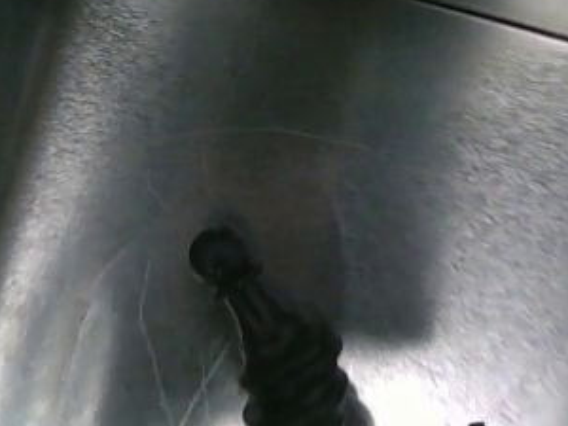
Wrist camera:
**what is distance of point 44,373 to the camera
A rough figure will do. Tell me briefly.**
It's about 0.11 meters away.

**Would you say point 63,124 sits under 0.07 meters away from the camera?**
nope

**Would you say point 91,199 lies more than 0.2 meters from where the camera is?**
nope

